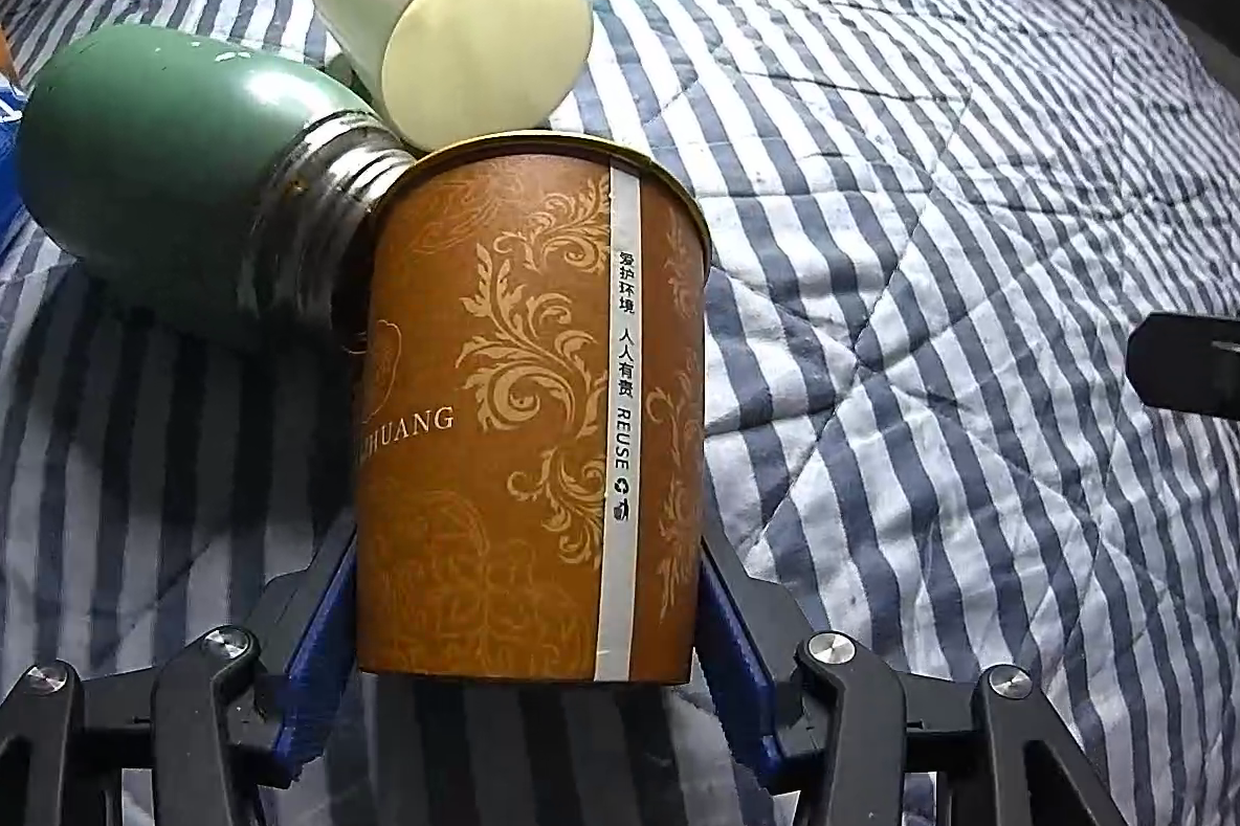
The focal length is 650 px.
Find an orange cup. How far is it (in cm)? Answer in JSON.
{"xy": [534, 374], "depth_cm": 9.1}
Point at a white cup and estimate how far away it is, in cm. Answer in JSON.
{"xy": [464, 28], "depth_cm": 17.1}
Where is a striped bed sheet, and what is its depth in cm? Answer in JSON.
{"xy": [947, 184], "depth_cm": 21.4}
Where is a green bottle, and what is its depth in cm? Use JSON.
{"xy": [214, 180], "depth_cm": 12.3}
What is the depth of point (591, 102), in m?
0.230
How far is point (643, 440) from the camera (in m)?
0.091
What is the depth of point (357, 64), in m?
0.192
